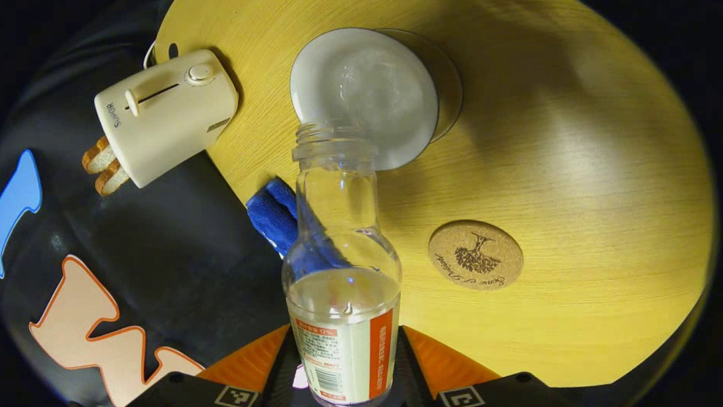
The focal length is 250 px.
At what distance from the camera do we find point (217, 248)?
40.7 cm

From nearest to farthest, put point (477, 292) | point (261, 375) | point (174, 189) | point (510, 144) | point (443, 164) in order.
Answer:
point (261, 375) → point (510, 144) → point (443, 164) → point (477, 292) → point (174, 189)

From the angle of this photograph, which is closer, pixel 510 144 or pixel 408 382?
pixel 408 382

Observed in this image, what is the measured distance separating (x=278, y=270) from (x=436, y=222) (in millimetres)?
396

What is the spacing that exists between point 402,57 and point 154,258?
474mm

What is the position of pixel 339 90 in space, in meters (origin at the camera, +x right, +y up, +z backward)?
(-0.012, 0.078, -0.135)

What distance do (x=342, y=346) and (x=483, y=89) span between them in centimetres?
17.3

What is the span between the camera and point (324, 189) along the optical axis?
0.099 m

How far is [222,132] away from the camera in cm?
33.6

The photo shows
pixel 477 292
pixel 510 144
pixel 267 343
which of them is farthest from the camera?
pixel 477 292

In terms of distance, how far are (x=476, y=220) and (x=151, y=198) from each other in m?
0.502

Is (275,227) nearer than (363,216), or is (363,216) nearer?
(363,216)

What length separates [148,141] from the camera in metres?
0.175

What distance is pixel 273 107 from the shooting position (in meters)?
0.239

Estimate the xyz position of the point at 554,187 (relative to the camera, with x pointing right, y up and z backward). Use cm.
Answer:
(12.8, 1.6, -12.6)

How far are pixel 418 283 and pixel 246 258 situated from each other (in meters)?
0.343

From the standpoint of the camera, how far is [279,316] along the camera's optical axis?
0.453m

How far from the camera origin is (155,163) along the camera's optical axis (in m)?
0.224

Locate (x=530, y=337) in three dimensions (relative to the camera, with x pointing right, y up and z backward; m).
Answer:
(0.218, -0.179, -0.209)

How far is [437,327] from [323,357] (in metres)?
0.302

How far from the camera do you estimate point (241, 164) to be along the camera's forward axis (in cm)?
36.2

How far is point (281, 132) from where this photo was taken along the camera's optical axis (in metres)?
0.259
